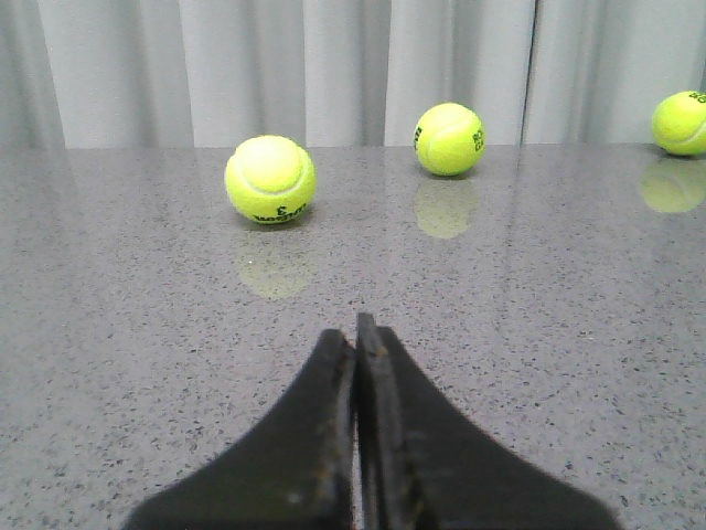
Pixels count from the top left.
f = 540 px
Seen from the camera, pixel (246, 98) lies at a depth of six hundred forty-two millimetres.
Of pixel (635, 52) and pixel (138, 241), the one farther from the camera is pixel (635, 52).
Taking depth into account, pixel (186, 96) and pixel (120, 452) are five hundred seven millimetres apart.
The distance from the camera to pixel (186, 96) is six hundred forty-one millimetres.
